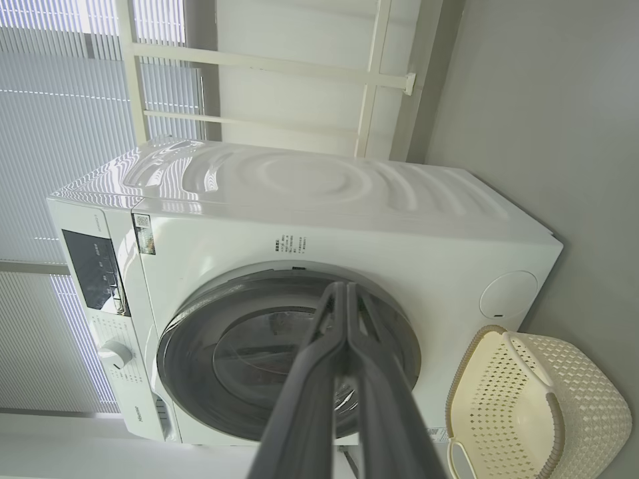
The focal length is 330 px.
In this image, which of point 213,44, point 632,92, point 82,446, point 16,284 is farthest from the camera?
point 82,446

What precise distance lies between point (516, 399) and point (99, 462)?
7.320ft

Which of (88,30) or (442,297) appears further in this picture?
(88,30)

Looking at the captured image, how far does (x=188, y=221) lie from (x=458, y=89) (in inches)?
35.03

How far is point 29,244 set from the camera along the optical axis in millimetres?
1469

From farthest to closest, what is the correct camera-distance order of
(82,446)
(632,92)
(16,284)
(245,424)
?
(82,446) → (16,284) → (245,424) → (632,92)

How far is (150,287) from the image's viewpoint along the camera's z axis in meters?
0.512

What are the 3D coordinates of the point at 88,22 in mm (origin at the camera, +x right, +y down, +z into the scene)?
(-774, -728, 1094)

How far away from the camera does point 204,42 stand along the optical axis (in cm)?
106.3

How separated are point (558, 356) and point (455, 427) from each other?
273 millimetres

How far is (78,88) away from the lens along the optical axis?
118.8 centimetres

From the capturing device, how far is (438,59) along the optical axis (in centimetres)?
101.3

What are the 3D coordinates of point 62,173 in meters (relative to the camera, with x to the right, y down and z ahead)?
(-1.027, -0.262, 1.330)

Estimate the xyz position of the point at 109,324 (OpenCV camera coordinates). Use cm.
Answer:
(-34.8, 14.2, 55.5)

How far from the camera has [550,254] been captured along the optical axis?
51.3 cm

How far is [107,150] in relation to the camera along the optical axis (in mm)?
1294

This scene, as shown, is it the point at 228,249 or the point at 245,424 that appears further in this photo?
the point at 245,424

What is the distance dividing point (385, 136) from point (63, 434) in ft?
8.062

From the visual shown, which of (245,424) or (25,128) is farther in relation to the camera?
(25,128)

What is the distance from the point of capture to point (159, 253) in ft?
1.580

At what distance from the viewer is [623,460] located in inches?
15.69

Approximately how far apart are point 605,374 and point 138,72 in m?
1.337

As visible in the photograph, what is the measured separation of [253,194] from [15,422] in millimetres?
2567
